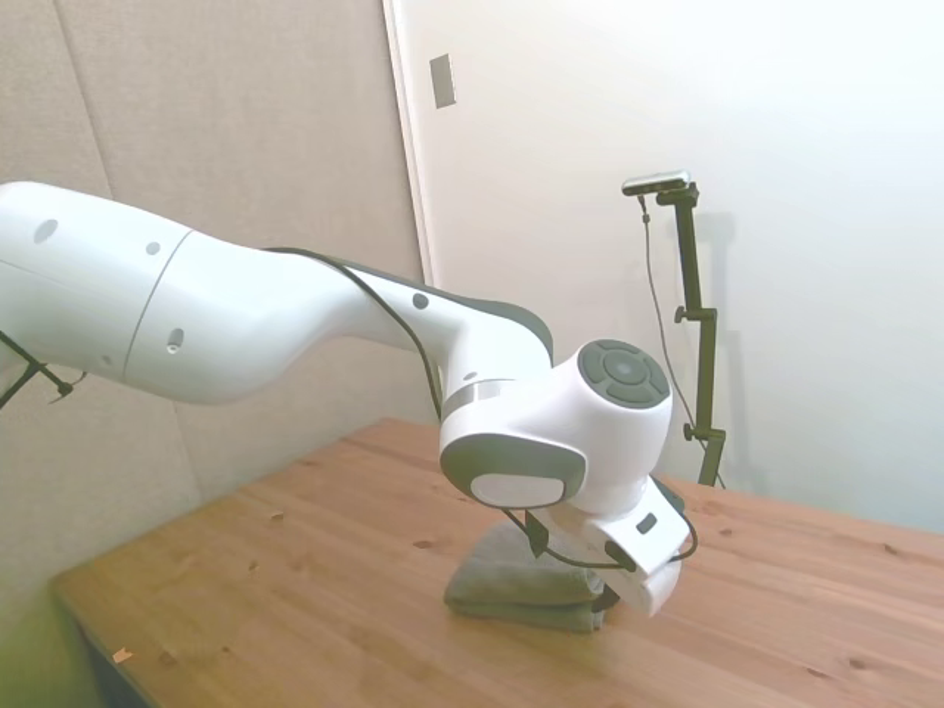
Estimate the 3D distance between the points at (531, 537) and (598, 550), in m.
0.127
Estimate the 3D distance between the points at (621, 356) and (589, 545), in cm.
22.1
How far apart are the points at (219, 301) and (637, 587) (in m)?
0.422
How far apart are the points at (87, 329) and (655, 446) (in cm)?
37.5
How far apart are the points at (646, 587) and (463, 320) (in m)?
0.276
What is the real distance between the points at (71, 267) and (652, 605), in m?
0.501
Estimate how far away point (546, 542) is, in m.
0.671
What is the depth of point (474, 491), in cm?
43.8
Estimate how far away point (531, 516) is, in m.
0.630
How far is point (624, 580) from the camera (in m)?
0.530
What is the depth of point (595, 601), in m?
0.612
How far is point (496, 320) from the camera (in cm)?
49.2
